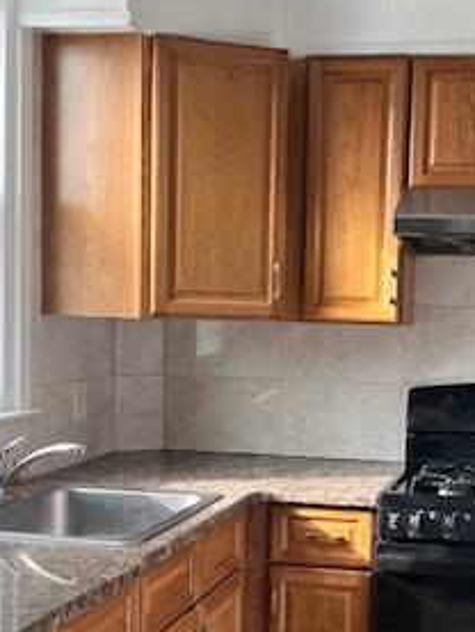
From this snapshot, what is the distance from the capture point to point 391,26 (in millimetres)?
3080

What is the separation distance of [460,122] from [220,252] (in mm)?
780

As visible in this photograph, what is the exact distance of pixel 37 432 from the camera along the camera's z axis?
301cm

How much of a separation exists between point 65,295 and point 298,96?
90cm

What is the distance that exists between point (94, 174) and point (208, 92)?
0.40 m

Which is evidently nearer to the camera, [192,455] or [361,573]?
[361,573]

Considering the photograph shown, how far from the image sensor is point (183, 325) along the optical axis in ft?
11.7

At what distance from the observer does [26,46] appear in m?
2.99

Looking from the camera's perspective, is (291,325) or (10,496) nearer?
(10,496)

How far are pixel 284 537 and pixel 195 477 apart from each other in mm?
334

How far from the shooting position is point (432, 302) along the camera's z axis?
3.30 meters

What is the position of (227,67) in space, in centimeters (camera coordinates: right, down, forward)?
(-2, -70, 307)

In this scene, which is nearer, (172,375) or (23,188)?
(23,188)

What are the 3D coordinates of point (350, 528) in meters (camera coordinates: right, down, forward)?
(0.30, 0.57, 2.80)

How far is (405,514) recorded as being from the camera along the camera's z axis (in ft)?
8.79

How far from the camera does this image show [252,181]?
3.08 m

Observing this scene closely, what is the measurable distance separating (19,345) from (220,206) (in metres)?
0.68

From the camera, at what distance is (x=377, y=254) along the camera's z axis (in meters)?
3.08

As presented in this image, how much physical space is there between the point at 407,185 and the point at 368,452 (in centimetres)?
87

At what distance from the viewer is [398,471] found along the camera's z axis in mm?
3179

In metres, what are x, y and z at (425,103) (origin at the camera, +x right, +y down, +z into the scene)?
(0.54, -0.61, 3.05)
